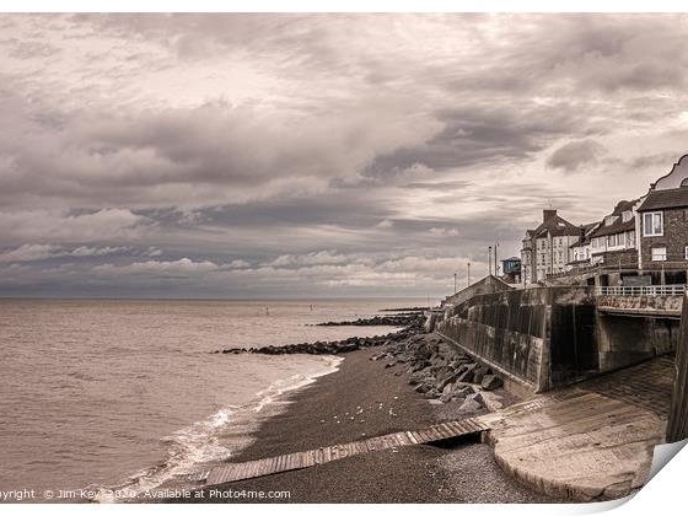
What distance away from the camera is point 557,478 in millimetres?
11437

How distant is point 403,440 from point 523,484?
12.2 ft

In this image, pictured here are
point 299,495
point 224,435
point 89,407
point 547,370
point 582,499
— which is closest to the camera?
point 582,499

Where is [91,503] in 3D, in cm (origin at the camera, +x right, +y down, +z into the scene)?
(-530, 515, 1459)

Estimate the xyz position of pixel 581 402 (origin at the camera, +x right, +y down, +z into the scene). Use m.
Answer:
(5.42, 3.29, 15.84)

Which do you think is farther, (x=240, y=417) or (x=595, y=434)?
(x=240, y=417)

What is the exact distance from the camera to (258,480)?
1423 cm

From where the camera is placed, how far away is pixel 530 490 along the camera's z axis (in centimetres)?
1179

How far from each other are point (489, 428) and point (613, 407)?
2.67 m

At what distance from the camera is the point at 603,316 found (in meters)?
17.9

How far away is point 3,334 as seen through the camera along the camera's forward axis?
235 ft

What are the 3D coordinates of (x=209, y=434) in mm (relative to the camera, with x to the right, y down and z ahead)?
(-4193, 5496, 21640)

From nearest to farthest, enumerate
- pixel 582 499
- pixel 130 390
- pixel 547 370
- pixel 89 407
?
1. pixel 582 499
2. pixel 547 370
3. pixel 89 407
4. pixel 130 390

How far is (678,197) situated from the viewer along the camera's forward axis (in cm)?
2745

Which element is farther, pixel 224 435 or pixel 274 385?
pixel 274 385

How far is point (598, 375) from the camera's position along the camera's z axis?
17.7 meters

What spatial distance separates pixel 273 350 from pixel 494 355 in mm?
29653

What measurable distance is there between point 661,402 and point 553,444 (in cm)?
288

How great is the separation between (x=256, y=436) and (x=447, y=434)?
24.0ft

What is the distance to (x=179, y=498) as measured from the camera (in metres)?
14.1

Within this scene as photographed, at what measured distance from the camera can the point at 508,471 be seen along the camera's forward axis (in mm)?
12679

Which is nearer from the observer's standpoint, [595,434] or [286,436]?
[595,434]

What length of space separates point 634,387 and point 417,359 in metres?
17.1
